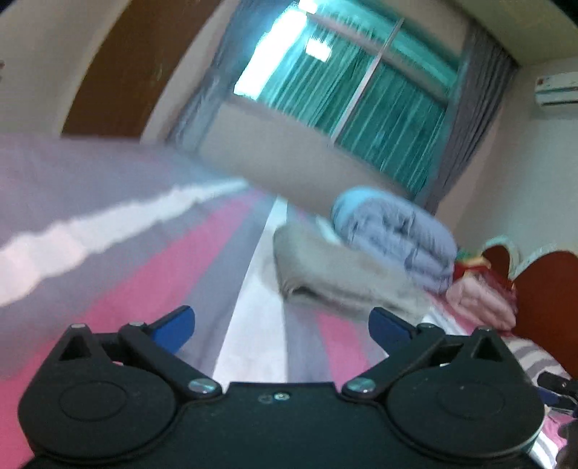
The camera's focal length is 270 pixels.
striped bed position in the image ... x=145, y=275
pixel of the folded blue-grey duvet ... x=394, y=237
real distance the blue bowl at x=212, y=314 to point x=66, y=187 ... Not in view
